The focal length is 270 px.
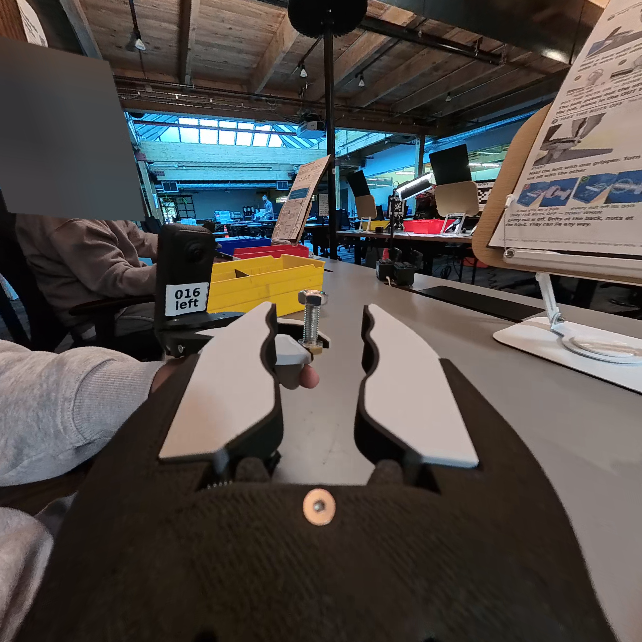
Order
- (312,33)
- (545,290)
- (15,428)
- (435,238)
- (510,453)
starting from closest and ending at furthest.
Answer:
(510,453) < (15,428) < (545,290) < (312,33) < (435,238)

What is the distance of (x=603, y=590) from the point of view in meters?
0.151

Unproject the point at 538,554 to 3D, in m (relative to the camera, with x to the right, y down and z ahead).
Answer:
(0.039, 0.042, 0.048)

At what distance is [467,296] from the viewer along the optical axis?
2.136ft

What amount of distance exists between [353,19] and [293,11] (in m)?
0.319

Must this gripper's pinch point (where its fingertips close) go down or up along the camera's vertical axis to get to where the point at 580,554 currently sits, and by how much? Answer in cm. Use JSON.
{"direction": "down", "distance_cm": 4.9}

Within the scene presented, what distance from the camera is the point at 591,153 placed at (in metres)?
0.324

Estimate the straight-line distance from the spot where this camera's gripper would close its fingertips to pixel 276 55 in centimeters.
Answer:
564.0

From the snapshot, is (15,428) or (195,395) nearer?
(195,395)

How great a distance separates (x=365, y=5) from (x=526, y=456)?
2.101m

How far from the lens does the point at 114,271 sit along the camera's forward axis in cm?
86.6

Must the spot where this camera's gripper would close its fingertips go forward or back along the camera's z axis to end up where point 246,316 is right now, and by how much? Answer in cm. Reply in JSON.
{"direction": "back", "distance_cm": 3.2}

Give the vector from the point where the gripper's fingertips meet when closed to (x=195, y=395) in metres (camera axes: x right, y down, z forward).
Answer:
(-0.036, 0.028, -0.068)

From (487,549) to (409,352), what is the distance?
0.058 m

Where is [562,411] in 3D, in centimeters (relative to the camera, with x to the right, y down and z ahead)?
(25.2, 9.4, 28.1)

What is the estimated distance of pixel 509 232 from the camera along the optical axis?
37.9cm

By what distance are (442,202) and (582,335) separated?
76.41 inches

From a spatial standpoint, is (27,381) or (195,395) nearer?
(195,395)

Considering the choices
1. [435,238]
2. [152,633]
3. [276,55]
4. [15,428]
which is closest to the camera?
[152,633]

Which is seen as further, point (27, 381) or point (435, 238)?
point (435, 238)

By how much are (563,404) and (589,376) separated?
0.087m

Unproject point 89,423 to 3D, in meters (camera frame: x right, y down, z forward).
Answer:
(-0.194, 0.086, 0.226)

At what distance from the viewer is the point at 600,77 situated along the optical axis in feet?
1.108

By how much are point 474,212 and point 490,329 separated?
1776mm

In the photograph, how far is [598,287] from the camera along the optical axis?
2731mm

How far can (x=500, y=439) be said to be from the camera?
68 mm

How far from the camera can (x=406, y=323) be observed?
20.37 inches
